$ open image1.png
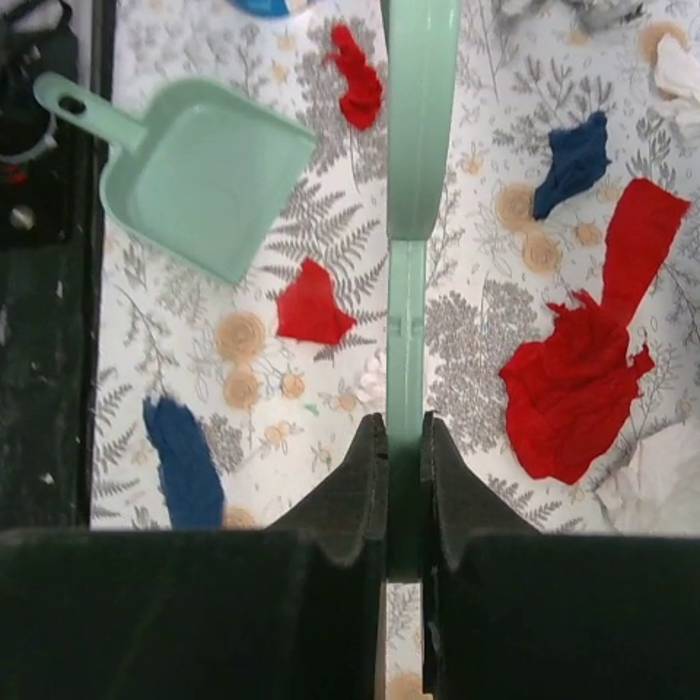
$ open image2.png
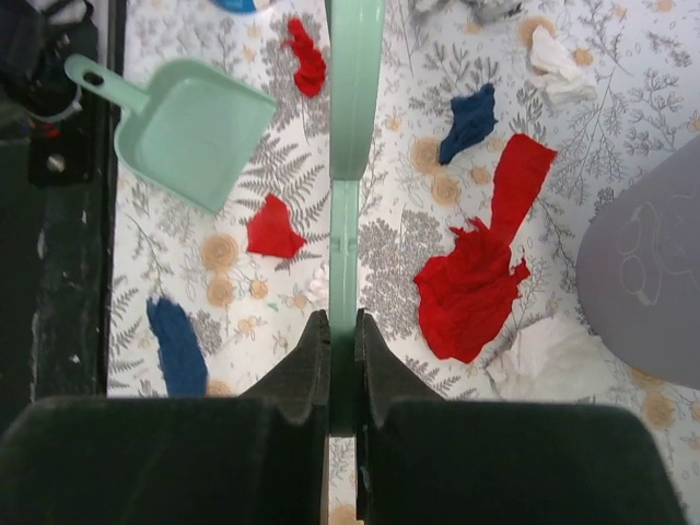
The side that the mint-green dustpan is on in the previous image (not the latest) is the left.
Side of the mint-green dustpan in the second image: left.
